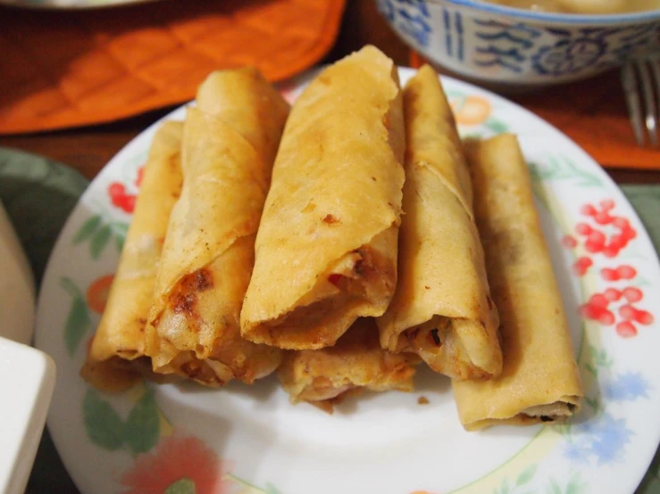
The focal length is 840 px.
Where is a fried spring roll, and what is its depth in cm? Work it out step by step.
Location: (216, 232)
Opposite edges: (195, 379), (243, 69)
Size in the image = √((243 − 195)² + (379 − 69)²) = 314 px
True size ≈ 9.1 cm
Depth = focal length × true size / size in the image = 840 × 9.1 / 314 = 24.3 cm
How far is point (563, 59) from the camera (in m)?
0.301
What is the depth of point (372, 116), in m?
0.247
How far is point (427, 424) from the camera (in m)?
0.252
